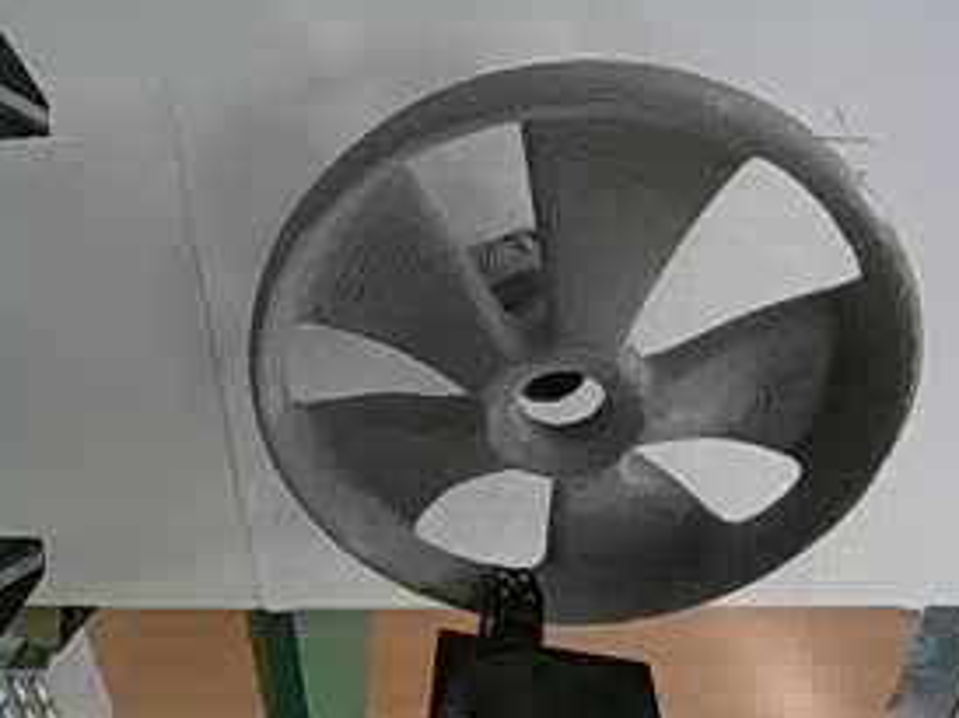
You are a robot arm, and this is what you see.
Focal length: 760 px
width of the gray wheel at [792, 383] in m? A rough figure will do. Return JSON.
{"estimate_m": 0.27}
